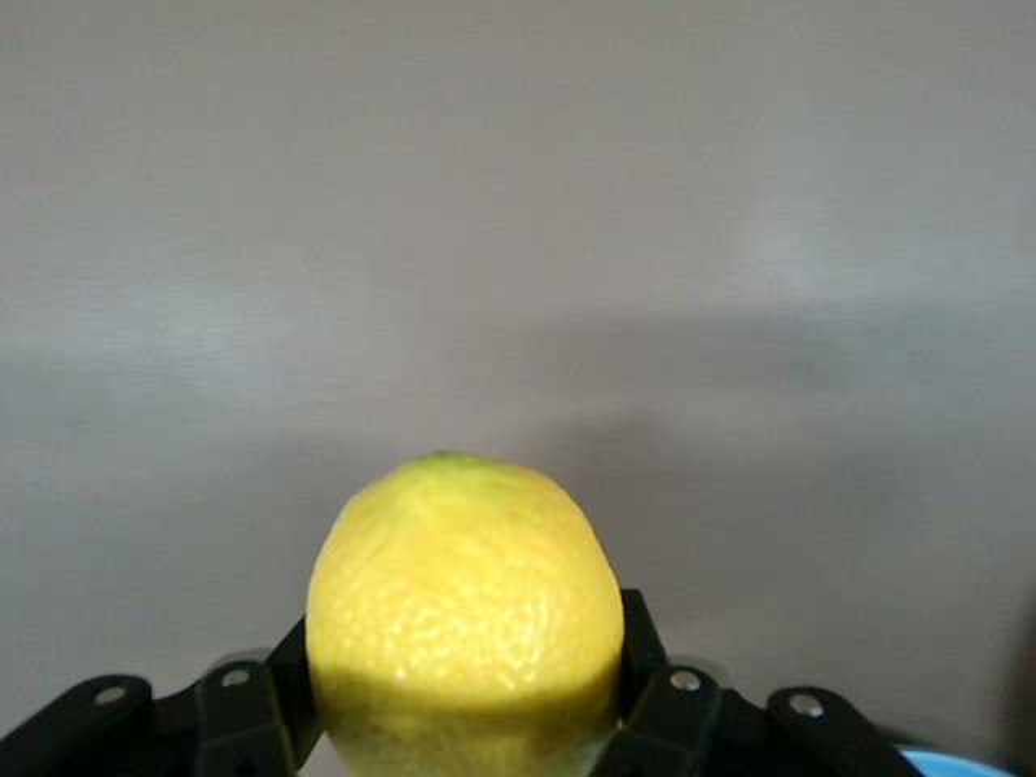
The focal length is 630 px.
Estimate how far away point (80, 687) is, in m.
0.104
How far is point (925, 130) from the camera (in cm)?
22.4
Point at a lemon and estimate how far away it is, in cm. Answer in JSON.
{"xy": [465, 602], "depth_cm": 10.4}
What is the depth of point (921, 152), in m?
0.225
